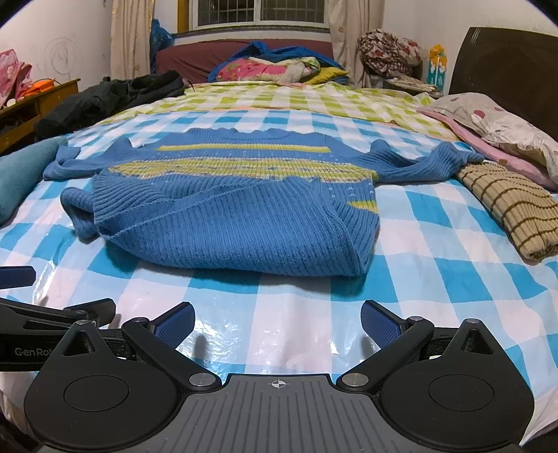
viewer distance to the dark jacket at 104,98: 68.2 centimeters
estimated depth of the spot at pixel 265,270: 19.6 centimeters
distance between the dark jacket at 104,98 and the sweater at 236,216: 90.7 centimeters
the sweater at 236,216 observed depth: 21.7 centimeters
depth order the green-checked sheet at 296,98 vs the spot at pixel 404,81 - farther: the spot at pixel 404,81
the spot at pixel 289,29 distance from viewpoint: 175.8 centimeters
